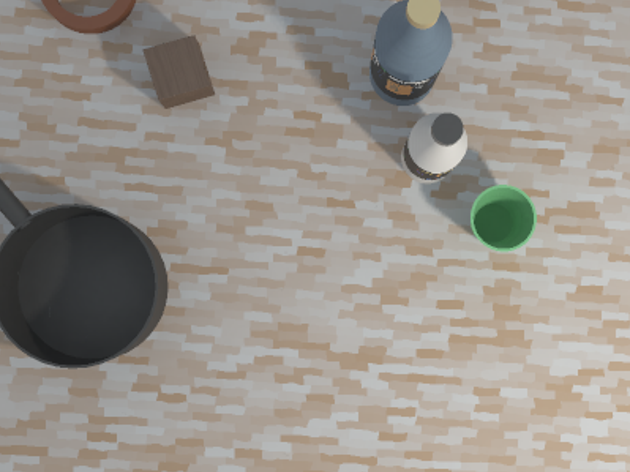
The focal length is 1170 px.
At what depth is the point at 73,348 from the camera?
4.365 feet

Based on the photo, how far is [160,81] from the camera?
129.2 centimetres

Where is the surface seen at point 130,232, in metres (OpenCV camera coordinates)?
(-0.204, -0.003, 1.337)

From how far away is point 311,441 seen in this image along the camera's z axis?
1326 millimetres

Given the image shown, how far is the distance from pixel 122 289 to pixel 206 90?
0.239m

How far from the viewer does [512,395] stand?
1326 millimetres

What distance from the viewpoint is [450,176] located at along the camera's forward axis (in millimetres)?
1341

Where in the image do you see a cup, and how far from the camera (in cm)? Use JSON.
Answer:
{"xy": [502, 218], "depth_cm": 133.3}

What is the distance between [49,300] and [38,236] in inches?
2.84

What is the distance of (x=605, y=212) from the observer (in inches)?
52.63

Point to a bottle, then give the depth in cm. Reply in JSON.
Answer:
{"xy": [435, 147], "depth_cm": 115.4}

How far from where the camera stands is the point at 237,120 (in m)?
1.347

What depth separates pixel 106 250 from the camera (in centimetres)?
133.6

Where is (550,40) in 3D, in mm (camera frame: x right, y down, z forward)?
(273, -228, 1348)

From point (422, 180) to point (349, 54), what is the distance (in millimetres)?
169
